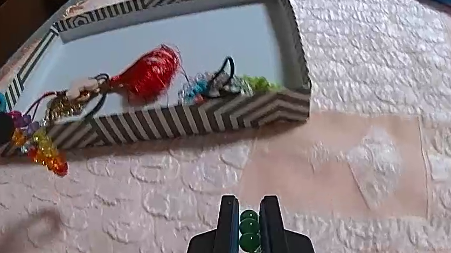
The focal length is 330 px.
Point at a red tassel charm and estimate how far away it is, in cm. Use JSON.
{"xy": [150, 76], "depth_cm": 30.7}
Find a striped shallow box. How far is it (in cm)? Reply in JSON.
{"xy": [92, 129], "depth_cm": 26.5}
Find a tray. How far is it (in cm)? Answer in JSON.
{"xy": [245, 18], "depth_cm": 39.3}
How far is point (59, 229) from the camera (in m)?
0.227
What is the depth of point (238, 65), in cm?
32.9
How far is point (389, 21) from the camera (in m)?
0.355
